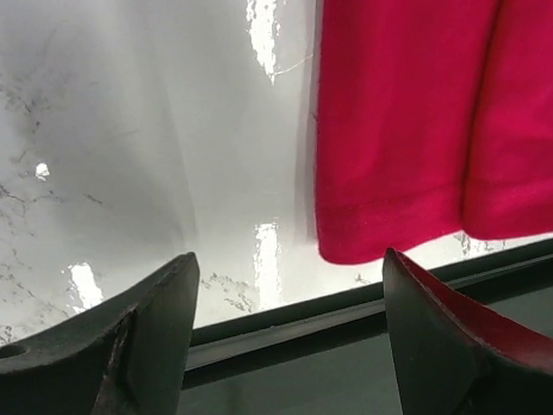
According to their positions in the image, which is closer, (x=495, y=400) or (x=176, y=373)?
(x=495, y=400)

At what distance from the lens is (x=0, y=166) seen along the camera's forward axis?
0.412ft

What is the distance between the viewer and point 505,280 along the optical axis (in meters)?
0.23

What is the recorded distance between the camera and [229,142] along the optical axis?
0.14 metres

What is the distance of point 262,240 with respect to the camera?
167 mm

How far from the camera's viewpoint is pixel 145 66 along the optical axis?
124mm

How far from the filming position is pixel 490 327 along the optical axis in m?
0.09

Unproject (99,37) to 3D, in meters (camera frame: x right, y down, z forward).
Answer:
(-0.044, -0.042, 0.117)

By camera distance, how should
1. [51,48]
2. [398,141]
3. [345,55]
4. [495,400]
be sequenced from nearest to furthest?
[495,400] < [51,48] < [345,55] < [398,141]

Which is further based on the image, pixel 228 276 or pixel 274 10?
pixel 228 276

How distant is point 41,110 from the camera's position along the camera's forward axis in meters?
0.12

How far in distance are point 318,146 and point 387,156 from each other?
0.086ft

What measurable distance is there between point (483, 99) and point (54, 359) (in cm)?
14.8

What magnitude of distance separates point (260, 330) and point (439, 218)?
0.279 ft

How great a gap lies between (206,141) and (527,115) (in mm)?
110

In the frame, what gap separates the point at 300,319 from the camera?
0.655 ft

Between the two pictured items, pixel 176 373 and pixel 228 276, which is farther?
pixel 228 276

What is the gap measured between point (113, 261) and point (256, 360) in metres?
0.08

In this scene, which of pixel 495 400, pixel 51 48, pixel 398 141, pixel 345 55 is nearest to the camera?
pixel 495 400

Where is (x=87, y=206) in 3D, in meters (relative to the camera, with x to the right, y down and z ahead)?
(-0.056, 0.000, 0.140)

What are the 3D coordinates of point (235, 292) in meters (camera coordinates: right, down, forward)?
(-0.015, 0.032, 0.177)

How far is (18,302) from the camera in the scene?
0.15 m

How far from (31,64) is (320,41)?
7.6 centimetres
